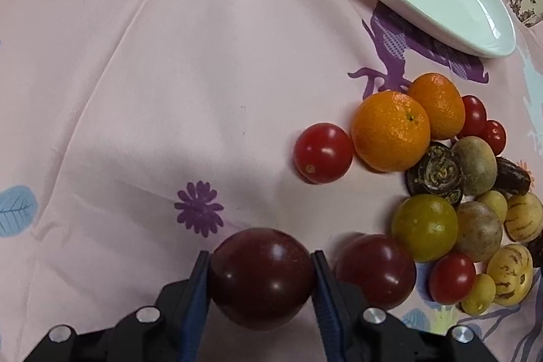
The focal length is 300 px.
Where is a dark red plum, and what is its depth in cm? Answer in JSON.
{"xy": [264, 285], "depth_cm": 9.9}
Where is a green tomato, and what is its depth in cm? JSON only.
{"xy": [425, 229], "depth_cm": 13.6}
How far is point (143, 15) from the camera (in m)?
0.168
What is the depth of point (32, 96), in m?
0.139
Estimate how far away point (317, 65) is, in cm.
18.3
